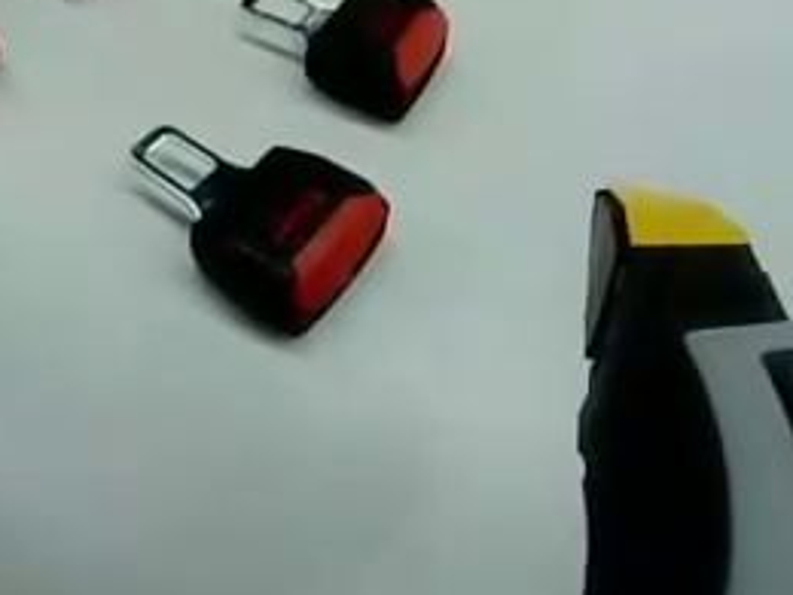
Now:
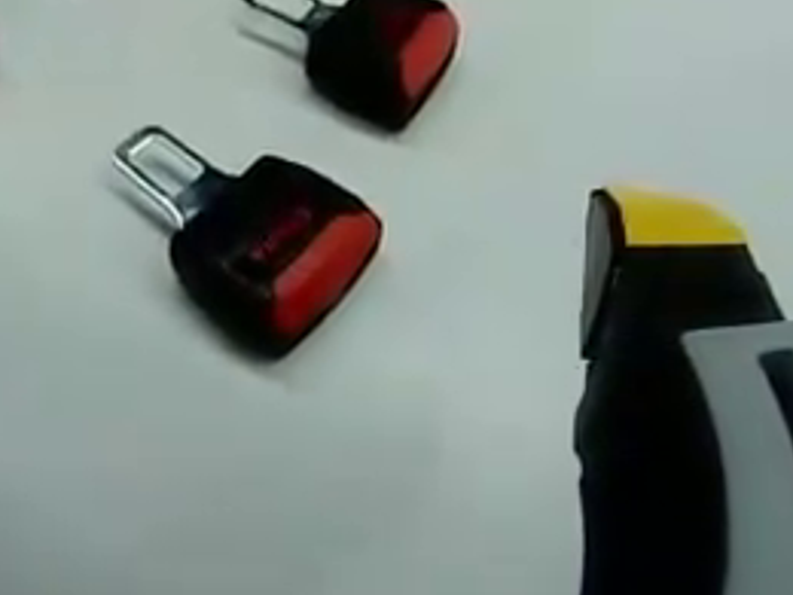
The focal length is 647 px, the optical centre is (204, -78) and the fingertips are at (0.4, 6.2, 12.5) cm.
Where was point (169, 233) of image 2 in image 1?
[187, 224]
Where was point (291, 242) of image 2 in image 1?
[306, 223]
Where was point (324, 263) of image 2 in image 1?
[339, 242]
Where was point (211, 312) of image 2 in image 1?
[232, 295]
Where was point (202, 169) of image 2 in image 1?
[215, 163]
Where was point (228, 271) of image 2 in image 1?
[248, 252]
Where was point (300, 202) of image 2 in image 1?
[312, 186]
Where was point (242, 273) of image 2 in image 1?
[262, 252]
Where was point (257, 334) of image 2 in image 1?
[278, 312]
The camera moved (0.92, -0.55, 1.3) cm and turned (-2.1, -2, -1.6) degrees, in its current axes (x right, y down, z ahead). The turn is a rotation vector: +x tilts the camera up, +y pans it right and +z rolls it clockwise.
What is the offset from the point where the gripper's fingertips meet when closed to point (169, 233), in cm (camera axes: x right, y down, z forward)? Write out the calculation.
Match in image 1: (187, 224)
Lens distortion: noticeable, but triangulation still works here
With the camera's turn undone = (187, 224) rotated by (2.1, 2, 1.6) degrees = (202, 195)
Parallax in y = 195 - 233 = -38 px
Pixels from centre = 195 - (-78) = 273 px
Depth = (focal length * move down - pixels from centre * move ahead) / parallax = (647 * (-0.55) - 273 * 1.3) / (-38) = (-355.85 - 354.9) / (-38) = -710.75 / (-38) = 18.7 cm
Right of the camera ≈ -1.1 cm
Down from the camera ≈ 9.8 cm
From the fingertips = (right, down, depth) - fingertips = (-1.1, 9.8, 18.7) - (0.4, 6.2, 12.5) = (-1.5, 3.6, 6.2) cm
Would the fingertips close on that exact spot? no
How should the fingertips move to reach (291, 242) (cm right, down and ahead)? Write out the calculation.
Match in image 1: (306, 223)
Lens distortion: noticeable, but triangulation still works here
With the camera's turn undone = (306, 223) rotated by (2.1, 2, 1.6) degrees = (319, 199)
Parallax in y = 199 - 242 = -43 px
Pixels from centre = 199 - (-78) = 277 px
Depth = (focal length * move down - pixels from centre * move ahead) / parallax = (647 * (-0.55) - 277 * 1.3) / (-43) = (-355.85 - 360.1) / (-43) = -715.95 / (-43) = 16.7 cm
Right of the camera ≈ 2.5 cm
Down from the camera ≈ 9.1 cm
From the fingertips = (right, down, depth) - fingertips = (2.5, 9.1, 16.7) - (0.4, 6.2, 12.5) = (2.1, 2.9, 4.2) cm
Would the fingertips close on that exact spot? no
